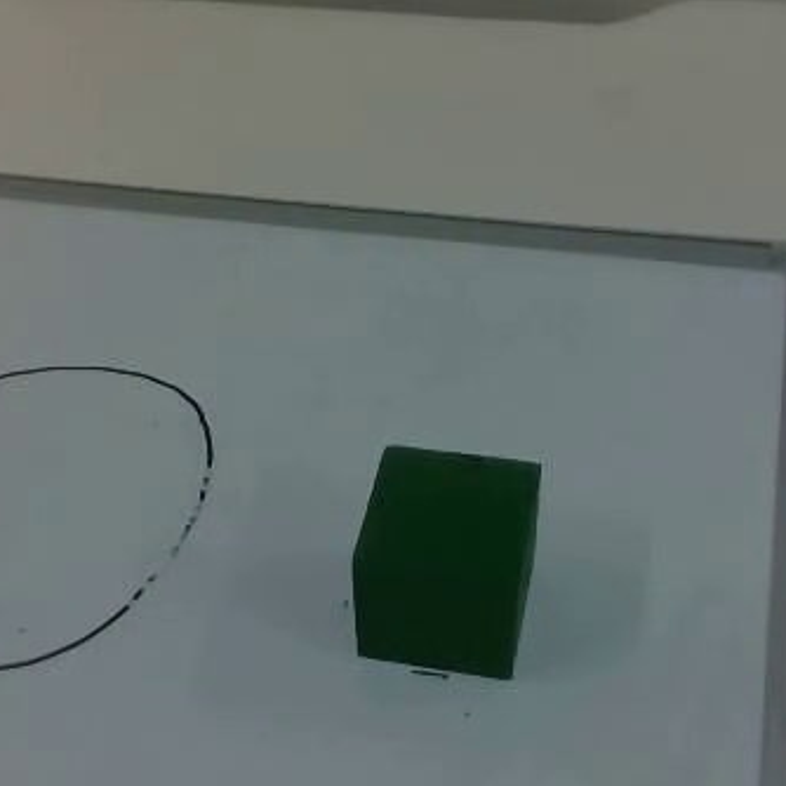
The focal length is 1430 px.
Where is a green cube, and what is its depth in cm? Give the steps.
Pixel: (443, 558)
Edge pixels: (427, 667), (458, 455)
Size in pixels = sqrt((458 - 427)^2 + (667 - 455)^2) = 214 px
Actual size: about 6.6 cm
Depth = focal length * actual size / size in pixels = 1430 * 6.6 / 214 = 44.1 cm
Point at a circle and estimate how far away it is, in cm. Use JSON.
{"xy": [41, 493], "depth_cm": 50.5}
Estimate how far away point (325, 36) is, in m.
0.699
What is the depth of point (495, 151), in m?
0.630
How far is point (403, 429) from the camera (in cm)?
51.6
